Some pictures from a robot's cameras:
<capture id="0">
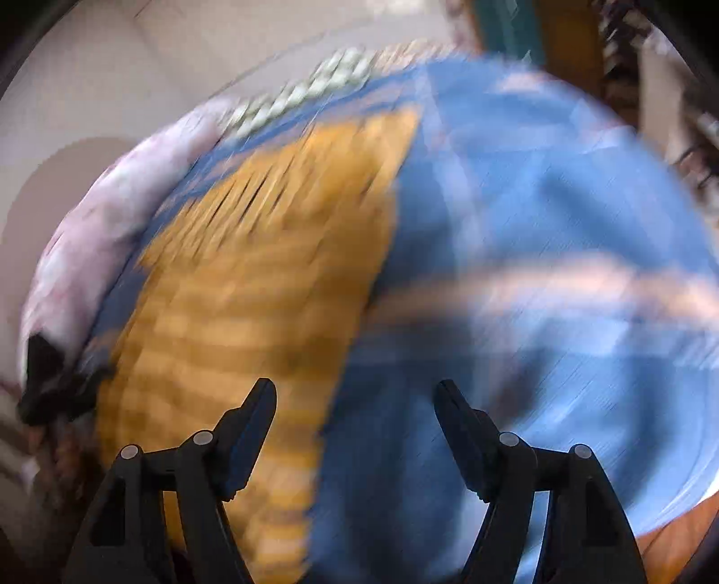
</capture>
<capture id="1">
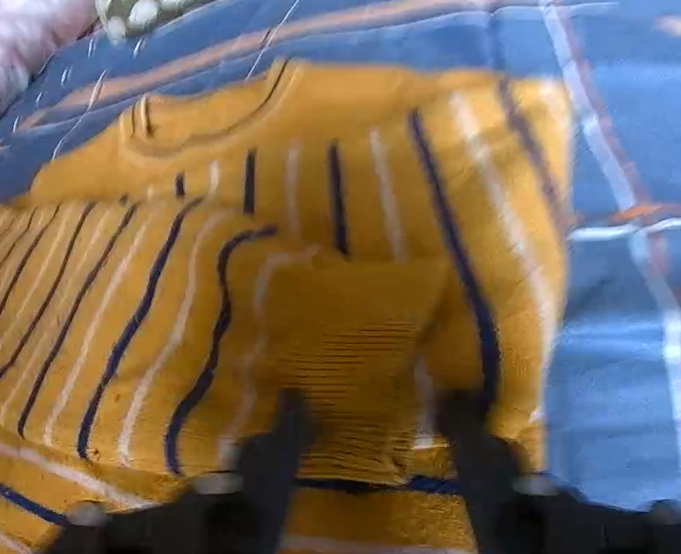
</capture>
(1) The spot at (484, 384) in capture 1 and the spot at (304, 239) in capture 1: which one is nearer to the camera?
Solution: The spot at (484, 384) in capture 1, it seems.
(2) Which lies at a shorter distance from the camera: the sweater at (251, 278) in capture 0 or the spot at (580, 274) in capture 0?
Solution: Closer: the spot at (580, 274) in capture 0
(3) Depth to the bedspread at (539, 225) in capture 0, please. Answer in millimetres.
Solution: I'd estimate 137 mm.
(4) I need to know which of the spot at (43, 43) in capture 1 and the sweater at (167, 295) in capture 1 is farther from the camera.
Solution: Looks like the spot at (43, 43) in capture 1.
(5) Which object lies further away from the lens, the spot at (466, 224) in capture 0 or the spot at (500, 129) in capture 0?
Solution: It would be the spot at (500, 129) in capture 0.
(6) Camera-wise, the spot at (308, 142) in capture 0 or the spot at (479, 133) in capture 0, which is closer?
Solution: Going with the spot at (479, 133) in capture 0.
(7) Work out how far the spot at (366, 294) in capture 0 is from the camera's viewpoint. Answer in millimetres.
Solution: 166 mm from the camera.
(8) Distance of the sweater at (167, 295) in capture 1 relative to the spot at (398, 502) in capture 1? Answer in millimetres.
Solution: Just about 114 mm.
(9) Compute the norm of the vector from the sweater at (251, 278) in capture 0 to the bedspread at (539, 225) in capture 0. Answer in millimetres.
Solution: Approximately 217 mm.
